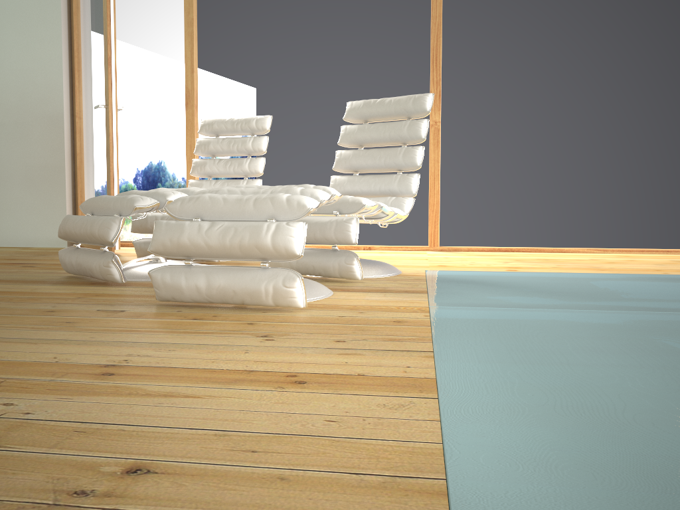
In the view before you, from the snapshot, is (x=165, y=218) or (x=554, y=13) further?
(x=554, y=13)

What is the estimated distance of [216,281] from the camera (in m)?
1.98

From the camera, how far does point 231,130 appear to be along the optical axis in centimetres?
415

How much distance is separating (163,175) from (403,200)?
23165 mm

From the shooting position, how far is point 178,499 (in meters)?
0.73

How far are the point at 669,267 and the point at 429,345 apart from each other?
2425 millimetres

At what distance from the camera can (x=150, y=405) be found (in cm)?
106

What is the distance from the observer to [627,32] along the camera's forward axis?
414cm

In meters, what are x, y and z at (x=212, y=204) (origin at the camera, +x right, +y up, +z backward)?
(-0.45, 0.12, -2.10)

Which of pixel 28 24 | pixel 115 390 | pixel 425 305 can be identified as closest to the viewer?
pixel 115 390

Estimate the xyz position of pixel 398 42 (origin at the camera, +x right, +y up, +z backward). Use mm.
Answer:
(434, 1443, -4351)

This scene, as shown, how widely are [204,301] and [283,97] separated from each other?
2.79 m

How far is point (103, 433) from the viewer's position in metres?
0.93

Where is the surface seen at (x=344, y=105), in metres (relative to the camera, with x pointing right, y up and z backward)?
(0.03, 0.99, -4.43)

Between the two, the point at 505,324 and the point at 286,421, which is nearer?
the point at 286,421

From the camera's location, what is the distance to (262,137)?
13.3 feet

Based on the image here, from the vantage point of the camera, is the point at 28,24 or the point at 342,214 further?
the point at 28,24

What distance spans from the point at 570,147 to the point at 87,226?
10.7 feet

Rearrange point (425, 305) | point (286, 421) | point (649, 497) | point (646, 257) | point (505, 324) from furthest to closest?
point (646, 257)
point (425, 305)
point (505, 324)
point (286, 421)
point (649, 497)

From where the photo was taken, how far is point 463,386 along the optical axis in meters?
1.17

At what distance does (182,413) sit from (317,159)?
3576 mm

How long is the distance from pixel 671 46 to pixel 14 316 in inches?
170

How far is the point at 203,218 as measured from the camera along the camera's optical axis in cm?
211
